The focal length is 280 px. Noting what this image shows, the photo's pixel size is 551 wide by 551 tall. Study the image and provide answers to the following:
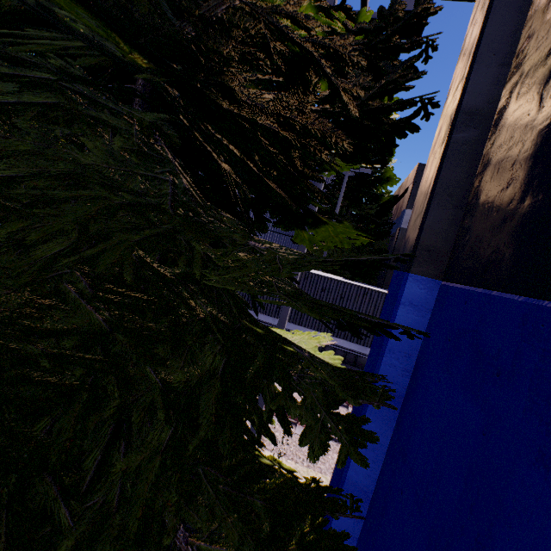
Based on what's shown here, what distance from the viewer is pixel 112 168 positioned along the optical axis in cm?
207

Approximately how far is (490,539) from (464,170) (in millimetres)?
4058

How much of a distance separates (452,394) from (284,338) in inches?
76.7

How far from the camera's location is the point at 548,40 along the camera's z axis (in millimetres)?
2963

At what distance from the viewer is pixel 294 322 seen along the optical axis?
474 inches

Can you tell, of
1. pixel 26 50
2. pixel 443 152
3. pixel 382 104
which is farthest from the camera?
pixel 443 152

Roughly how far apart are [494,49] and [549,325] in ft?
13.3

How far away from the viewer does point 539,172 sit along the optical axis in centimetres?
249

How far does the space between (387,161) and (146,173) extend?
736 inches

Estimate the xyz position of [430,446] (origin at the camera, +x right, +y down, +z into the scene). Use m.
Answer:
(1.72, 1.90, 3.06)

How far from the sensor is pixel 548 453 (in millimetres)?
1657

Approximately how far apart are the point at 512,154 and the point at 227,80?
11.3ft

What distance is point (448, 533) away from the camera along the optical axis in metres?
2.36

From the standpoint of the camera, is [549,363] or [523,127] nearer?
[549,363]

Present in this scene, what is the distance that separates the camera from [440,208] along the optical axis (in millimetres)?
4008

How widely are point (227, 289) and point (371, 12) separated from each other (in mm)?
5082

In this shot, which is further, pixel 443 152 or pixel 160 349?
pixel 443 152

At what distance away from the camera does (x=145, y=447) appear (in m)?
2.11

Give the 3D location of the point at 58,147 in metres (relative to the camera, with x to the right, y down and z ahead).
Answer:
(-1.42, -0.84, 1.80)

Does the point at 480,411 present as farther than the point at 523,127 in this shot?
No

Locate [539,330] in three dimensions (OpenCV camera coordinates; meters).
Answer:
(1.91, 0.39, 1.99)

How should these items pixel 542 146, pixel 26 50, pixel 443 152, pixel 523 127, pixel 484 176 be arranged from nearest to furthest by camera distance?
pixel 26 50, pixel 542 146, pixel 523 127, pixel 484 176, pixel 443 152

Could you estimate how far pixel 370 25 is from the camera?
241 cm
